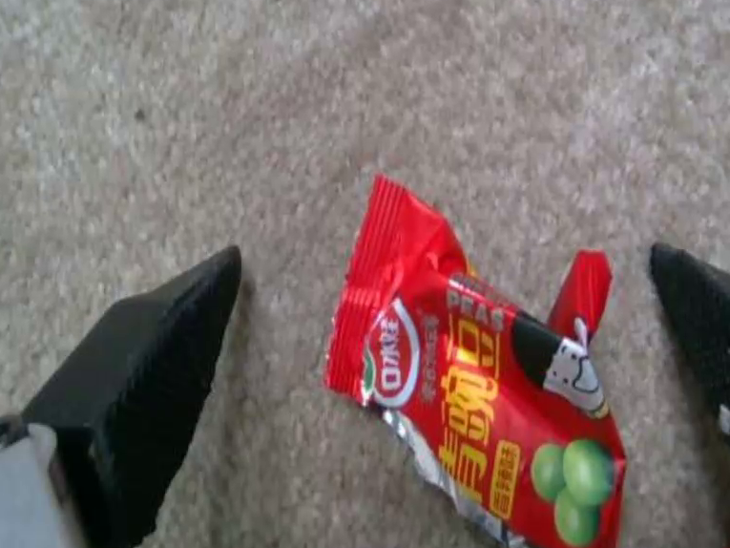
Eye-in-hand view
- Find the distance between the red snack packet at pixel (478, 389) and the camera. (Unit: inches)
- Roughly 4.1 in
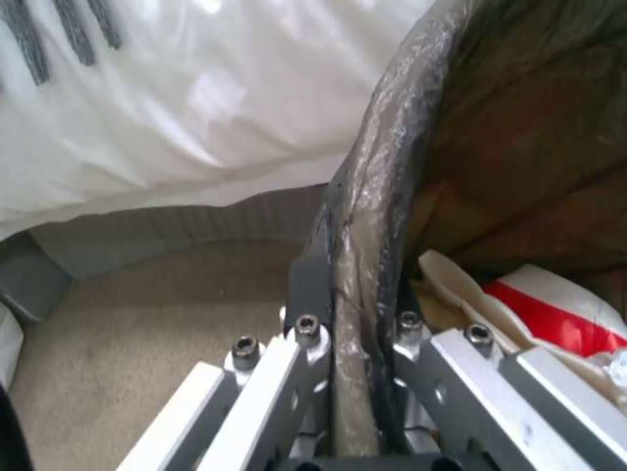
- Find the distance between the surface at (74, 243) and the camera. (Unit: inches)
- Roughly 25.4 in
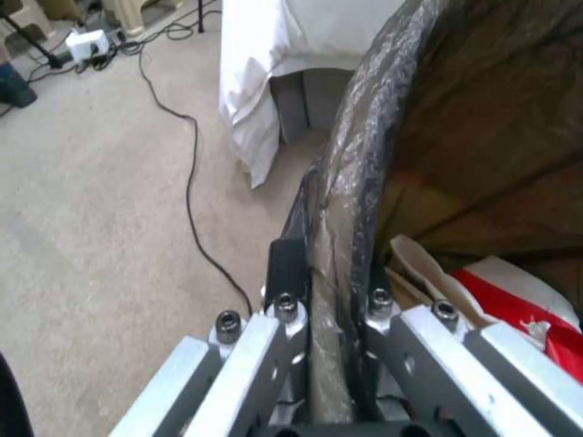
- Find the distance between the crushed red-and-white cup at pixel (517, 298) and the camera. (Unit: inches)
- Roughly 8.2 in
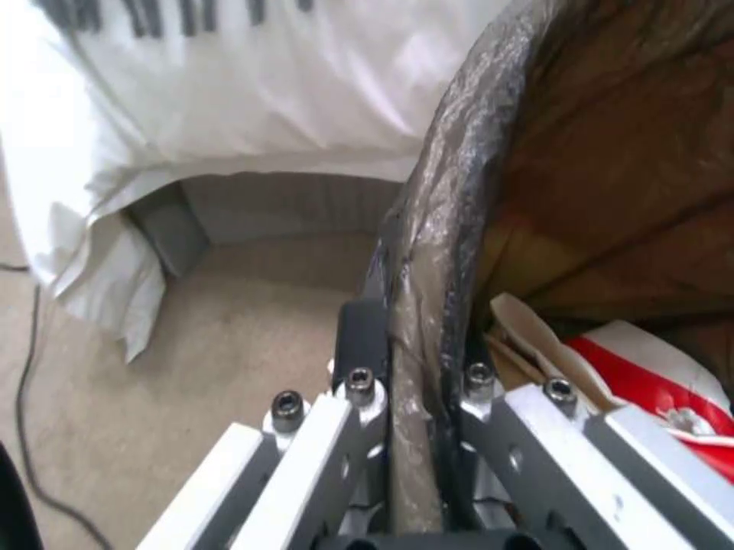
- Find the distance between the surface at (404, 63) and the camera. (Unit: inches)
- Roughly 15.3 in
